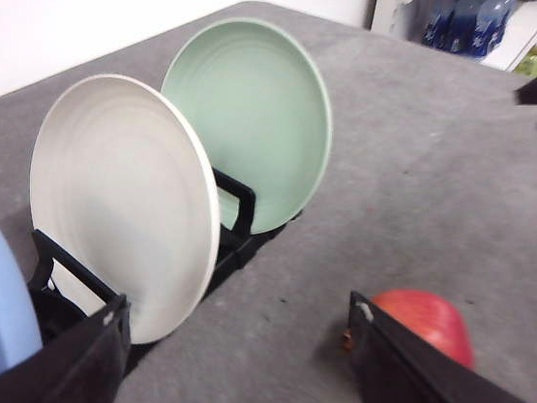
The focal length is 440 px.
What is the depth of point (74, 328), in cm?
10.3
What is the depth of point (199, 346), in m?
0.370
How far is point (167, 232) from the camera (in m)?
0.343
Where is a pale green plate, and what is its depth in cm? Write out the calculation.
Pixel: (250, 90)
Endpoints: (206, 28), (313, 194)
Size in the image = √((313 - 206)² + (194 - 28)²) = 197 px
Real size ≈ 19.3 cm
Depth = focal length · real size / size in the image = 440 · 19.3 / 197 = 43.1 cm
